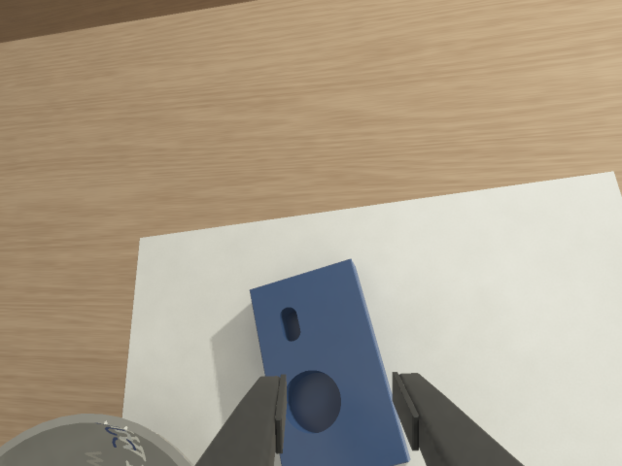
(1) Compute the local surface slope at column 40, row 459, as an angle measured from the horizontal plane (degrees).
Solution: approximately 52°
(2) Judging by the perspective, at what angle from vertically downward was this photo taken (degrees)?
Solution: approximately 25°
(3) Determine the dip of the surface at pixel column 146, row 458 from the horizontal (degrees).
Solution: approximately 44°
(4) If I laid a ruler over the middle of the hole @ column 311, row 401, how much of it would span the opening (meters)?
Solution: approximately 0.03 metres
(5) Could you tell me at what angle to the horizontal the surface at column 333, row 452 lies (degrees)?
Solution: approximately 0°
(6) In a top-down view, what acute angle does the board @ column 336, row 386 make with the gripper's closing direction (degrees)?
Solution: approximately 78°
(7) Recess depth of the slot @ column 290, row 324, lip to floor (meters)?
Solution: approximately 0.01 metres
